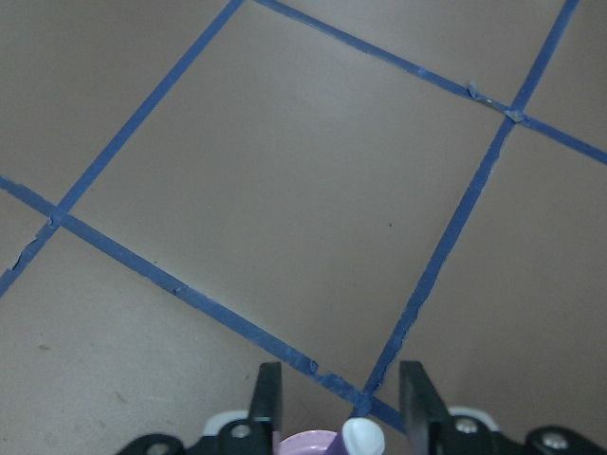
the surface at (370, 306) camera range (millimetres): 288
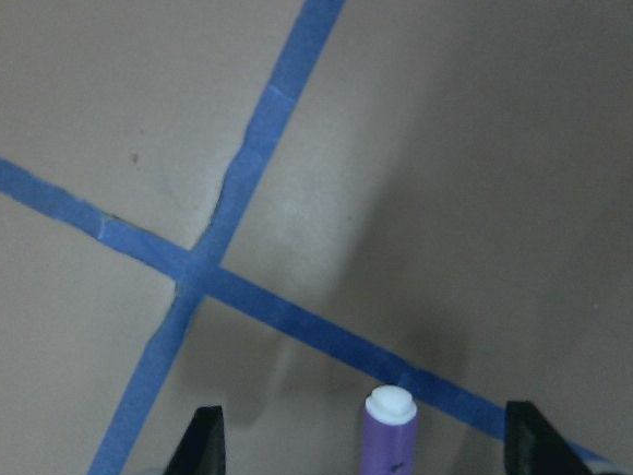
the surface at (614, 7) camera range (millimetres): 133
